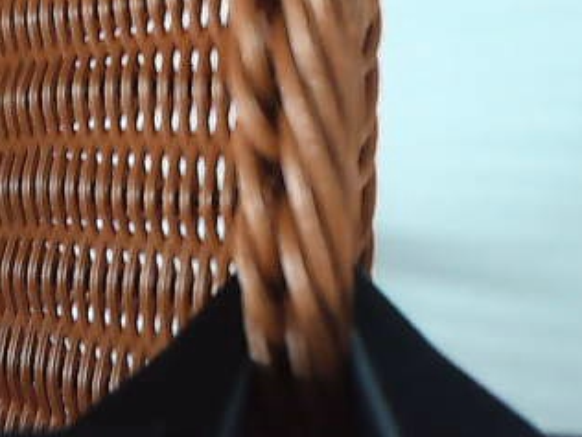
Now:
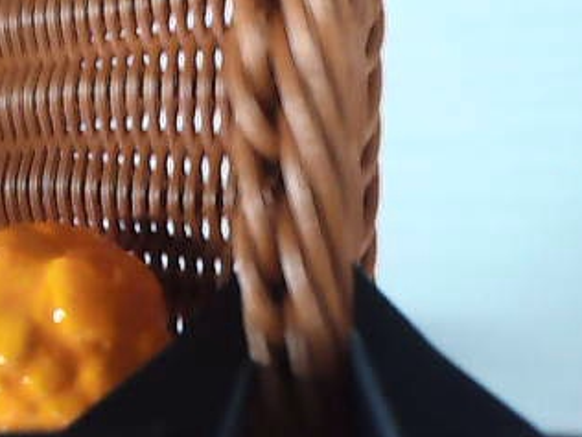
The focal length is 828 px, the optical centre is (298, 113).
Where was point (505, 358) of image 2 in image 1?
out of view
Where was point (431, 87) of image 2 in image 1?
out of view
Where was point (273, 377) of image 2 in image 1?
on the gripper
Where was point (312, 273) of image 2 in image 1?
moved
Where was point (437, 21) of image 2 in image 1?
out of view
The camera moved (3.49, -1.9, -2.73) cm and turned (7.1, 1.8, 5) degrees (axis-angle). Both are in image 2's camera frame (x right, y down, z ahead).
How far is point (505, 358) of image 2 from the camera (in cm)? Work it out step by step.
Same point in image 1: out of view, so can't triangulate
Estimated depth ≈ 28.5 cm
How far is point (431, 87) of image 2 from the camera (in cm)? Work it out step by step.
Same point in image 1: out of view, so can't triangulate
Estimated depth ≈ 34.5 cm
